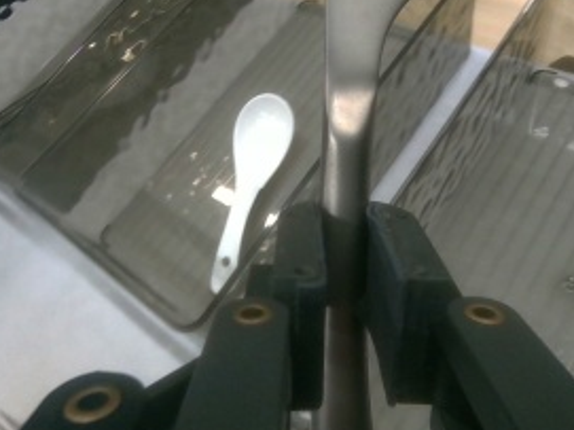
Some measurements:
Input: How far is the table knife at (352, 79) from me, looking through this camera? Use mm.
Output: 86 millimetres
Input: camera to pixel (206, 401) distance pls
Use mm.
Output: 52 millimetres
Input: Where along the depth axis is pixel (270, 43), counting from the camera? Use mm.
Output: 370 millimetres
